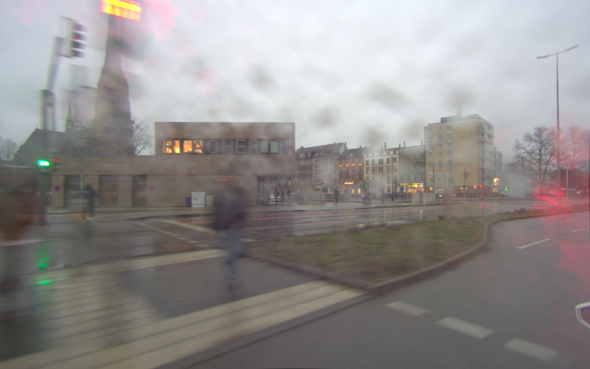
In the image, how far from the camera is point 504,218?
15080 mm

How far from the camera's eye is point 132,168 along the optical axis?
89.4 ft

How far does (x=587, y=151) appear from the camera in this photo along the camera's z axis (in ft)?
125

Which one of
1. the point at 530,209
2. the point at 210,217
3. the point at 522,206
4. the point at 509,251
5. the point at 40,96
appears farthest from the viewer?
the point at 522,206

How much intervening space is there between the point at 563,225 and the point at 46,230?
1614 centimetres

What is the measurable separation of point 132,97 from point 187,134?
26633 mm

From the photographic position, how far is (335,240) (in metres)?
8.14

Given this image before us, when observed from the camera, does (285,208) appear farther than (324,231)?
Yes

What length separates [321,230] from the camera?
33.4 ft

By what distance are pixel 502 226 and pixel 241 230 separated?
38.4ft

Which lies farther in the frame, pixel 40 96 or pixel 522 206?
pixel 522 206

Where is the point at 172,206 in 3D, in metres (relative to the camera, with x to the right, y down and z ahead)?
(-11.47, 1.71, 27.80)

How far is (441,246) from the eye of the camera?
295 inches

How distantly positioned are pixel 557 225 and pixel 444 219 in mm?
4087

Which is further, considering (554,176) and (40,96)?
(554,176)

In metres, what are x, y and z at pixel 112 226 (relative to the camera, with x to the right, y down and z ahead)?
(-1.74, 0.36, 2.86)

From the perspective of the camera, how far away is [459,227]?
35.6 ft

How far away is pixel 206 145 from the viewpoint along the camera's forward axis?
92.0ft

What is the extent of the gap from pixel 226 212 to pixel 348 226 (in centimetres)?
622

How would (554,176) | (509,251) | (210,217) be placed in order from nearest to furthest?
1. (210,217)
2. (509,251)
3. (554,176)

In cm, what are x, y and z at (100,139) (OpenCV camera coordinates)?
(-353, -82, 543)

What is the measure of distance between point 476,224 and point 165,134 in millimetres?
25498

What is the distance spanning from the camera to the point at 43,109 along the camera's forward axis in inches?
579
